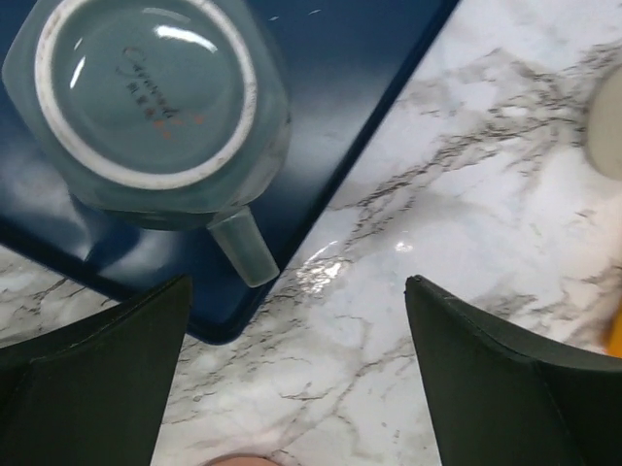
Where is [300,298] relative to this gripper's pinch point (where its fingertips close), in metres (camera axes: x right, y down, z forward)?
(-0.001, 0.017, 0.076)

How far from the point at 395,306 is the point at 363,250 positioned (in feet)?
0.142

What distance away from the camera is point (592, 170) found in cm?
25.5

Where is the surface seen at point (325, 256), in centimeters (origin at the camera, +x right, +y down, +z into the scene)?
(0.7, 1.1, 22.4)

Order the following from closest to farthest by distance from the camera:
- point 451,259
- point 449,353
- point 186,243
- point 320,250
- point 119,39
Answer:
point 119,39, point 449,353, point 186,243, point 320,250, point 451,259

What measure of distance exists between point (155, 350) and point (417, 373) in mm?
190

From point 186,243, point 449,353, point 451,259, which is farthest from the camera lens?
point 451,259

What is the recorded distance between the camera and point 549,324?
27.2 cm

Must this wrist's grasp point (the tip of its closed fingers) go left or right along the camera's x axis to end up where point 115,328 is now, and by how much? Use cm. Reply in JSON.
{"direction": "left", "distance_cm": 4.3}

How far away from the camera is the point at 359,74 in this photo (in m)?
0.206

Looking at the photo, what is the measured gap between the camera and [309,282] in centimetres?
22.5

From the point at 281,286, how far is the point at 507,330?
146mm

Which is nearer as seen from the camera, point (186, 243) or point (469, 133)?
point (186, 243)

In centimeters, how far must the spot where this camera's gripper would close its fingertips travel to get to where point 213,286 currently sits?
7.8

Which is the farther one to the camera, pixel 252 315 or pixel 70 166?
pixel 252 315

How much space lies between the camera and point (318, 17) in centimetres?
19.6

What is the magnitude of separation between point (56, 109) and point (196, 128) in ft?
0.098

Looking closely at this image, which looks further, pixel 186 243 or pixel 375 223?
pixel 375 223

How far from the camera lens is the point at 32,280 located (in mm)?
190

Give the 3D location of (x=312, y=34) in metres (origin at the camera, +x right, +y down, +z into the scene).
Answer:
(-0.001, -0.106, 0.197)

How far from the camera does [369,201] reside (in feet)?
0.733

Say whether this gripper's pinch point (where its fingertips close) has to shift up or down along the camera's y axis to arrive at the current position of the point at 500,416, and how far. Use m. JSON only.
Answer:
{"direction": "down", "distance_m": 0.017}

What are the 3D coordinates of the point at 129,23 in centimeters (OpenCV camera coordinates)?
(-4.0, -4.7, 8.2)

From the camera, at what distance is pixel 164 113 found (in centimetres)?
8.9

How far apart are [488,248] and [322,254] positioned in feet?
0.369

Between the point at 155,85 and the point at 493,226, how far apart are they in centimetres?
22.2

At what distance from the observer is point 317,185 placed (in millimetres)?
212
